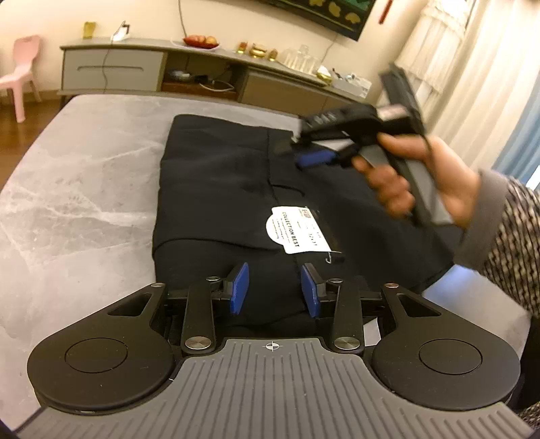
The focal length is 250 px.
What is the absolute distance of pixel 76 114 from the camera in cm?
28.3

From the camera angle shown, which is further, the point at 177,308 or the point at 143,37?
the point at 143,37

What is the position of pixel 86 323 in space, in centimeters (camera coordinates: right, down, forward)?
(-6.3, 3.8, 5.9)

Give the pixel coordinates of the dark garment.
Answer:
[219,188]

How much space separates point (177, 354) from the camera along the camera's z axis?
58 mm

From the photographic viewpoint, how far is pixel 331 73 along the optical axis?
1.799 meters

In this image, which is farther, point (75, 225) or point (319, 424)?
point (75, 225)

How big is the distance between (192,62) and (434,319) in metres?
1.757

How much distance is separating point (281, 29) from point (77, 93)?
141.6cm

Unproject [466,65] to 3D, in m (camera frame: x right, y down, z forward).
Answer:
(1.715, -1.313, 1.490)

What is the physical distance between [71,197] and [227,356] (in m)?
0.228

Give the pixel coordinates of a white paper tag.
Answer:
[297,230]

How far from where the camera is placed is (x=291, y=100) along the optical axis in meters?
1.525

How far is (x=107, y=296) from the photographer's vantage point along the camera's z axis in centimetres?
13.6

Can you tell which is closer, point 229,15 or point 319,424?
point 319,424

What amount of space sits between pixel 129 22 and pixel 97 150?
1576 millimetres

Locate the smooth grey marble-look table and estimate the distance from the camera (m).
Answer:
(84,176), 0.207 m

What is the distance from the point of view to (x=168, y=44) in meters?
1.115

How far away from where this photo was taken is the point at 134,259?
16.9cm

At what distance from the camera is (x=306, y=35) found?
155.2 centimetres
